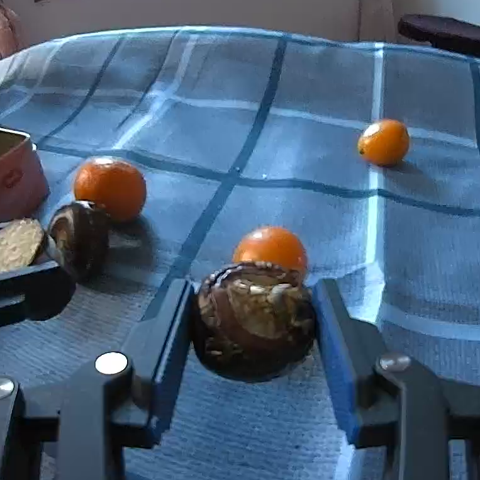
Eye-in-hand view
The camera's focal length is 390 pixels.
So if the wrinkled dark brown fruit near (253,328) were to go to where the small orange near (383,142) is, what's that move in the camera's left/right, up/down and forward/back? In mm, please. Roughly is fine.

right: 99 / up: 74 / forward: 173

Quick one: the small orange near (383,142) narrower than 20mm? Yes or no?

No

